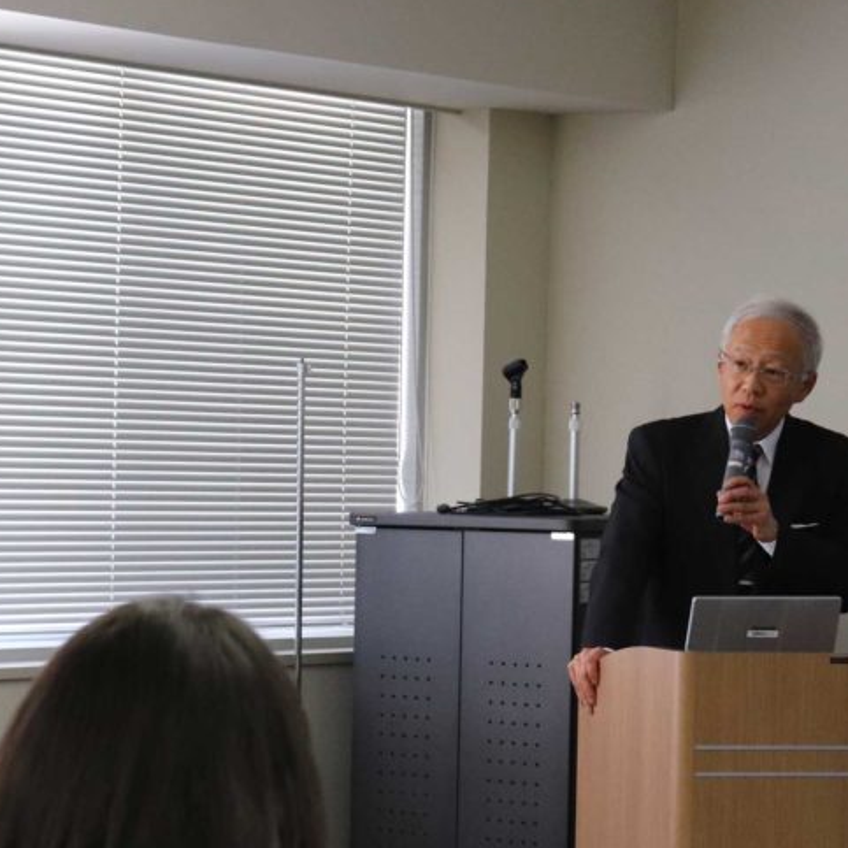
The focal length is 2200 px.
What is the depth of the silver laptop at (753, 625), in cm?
444.5
